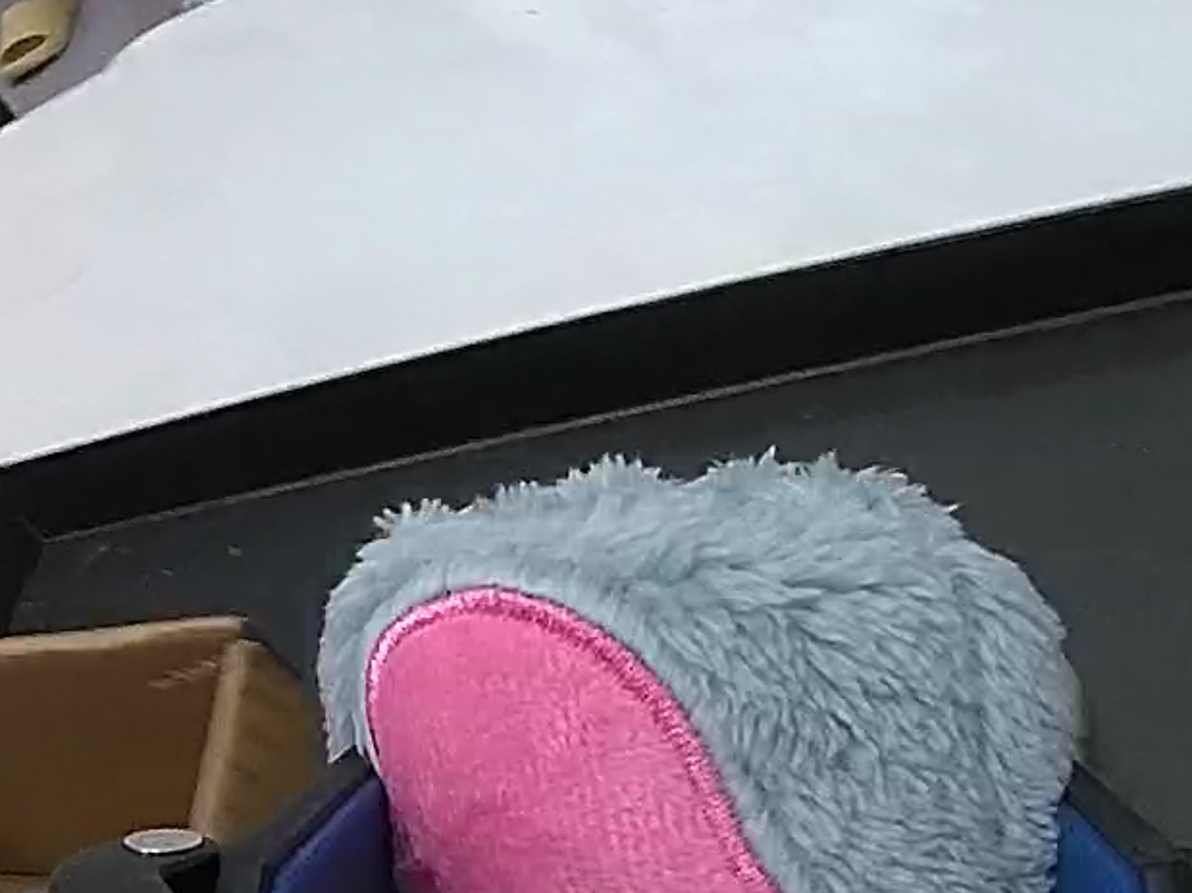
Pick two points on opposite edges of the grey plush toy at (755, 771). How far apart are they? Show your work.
Actual span ≈ 6.1 cm
Edge pixels: (396, 848), (1075, 703)
Apparent span = √((1075 - 396)² + (848 - 703)²) = 694 px
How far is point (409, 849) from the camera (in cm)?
12.2
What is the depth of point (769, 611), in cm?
11.7
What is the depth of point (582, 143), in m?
0.45
